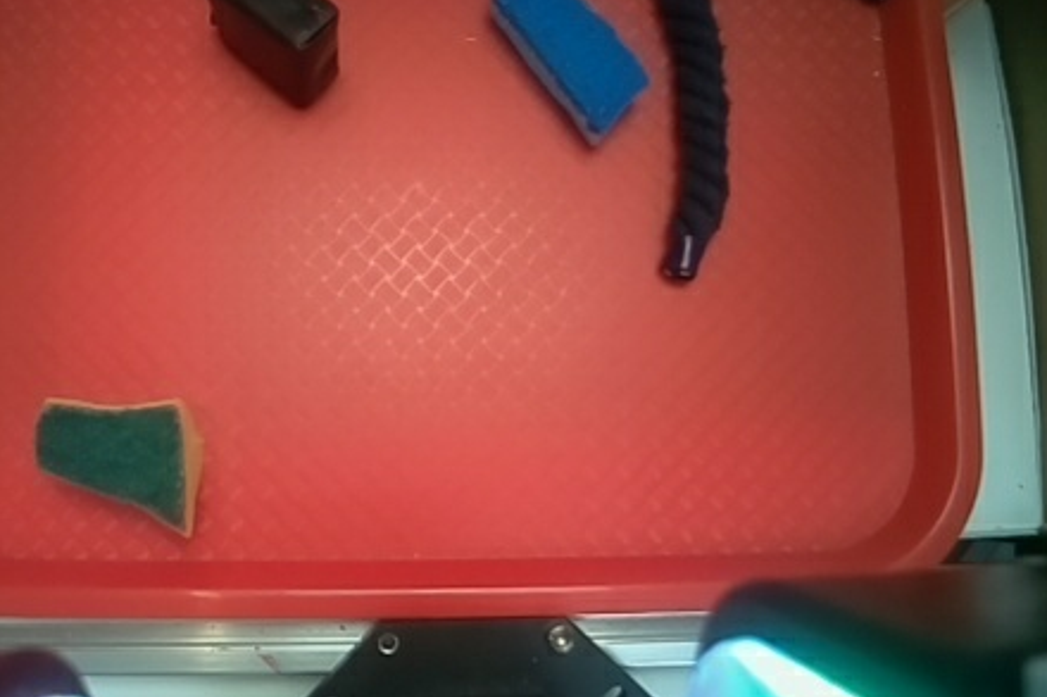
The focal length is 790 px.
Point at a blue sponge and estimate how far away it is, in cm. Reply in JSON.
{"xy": [565, 44], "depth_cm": 28.3}
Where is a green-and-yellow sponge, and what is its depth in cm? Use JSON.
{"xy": [122, 457], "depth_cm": 26.7}
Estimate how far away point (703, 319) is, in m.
0.29
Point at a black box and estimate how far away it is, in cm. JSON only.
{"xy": [267, 15], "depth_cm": 25.1}
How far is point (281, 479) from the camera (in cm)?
28.2
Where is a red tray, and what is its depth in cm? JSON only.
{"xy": [405, 312], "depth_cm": 28.7}
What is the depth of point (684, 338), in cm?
28.9
